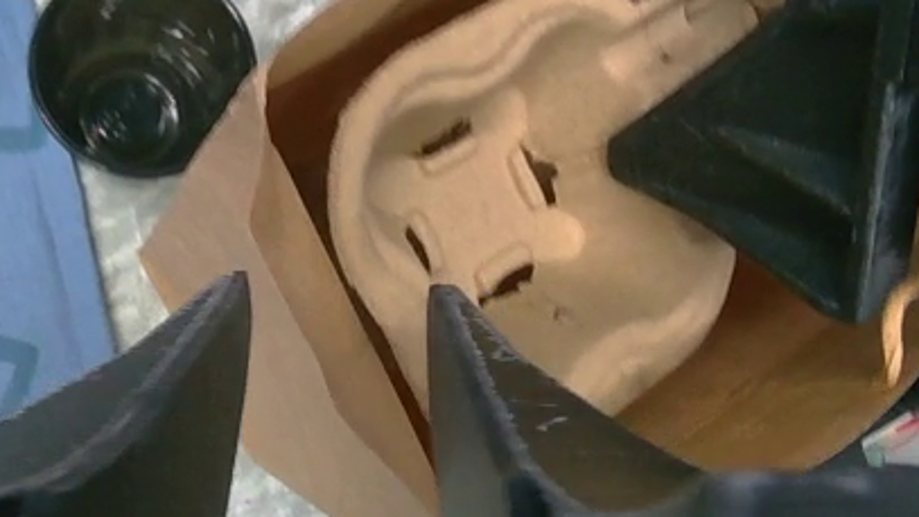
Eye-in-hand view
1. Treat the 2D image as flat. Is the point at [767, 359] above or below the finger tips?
below
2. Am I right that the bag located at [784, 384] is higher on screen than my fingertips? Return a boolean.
false
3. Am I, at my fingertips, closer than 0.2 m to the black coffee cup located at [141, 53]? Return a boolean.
false
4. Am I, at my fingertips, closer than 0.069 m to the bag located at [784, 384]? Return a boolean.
false
